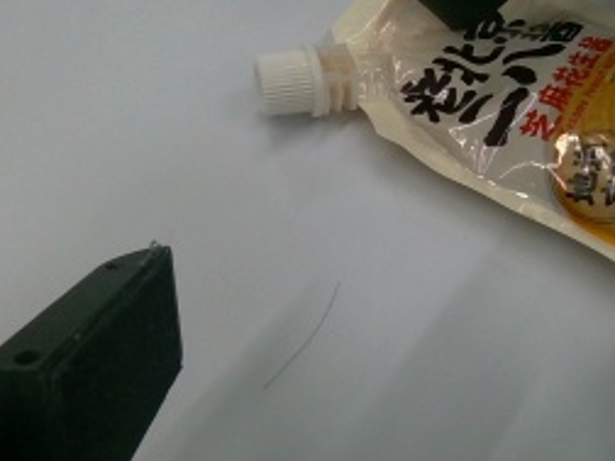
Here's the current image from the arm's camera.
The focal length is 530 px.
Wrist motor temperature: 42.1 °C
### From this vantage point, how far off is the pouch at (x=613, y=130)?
The depth is 0.131 m.

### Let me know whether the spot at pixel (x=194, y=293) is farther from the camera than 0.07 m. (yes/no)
Yes

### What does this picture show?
A food pouch with Chinese writing and a white screw cap lies on a pale surface, with dark gripper fingers at the edges and a thin hair-like strand nearby.

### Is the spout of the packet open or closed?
The spout is closed with its cap on.

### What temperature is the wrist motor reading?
The wrist motor reads 42.1 °C.

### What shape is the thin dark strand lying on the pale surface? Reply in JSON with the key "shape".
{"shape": "slightly curved line"}

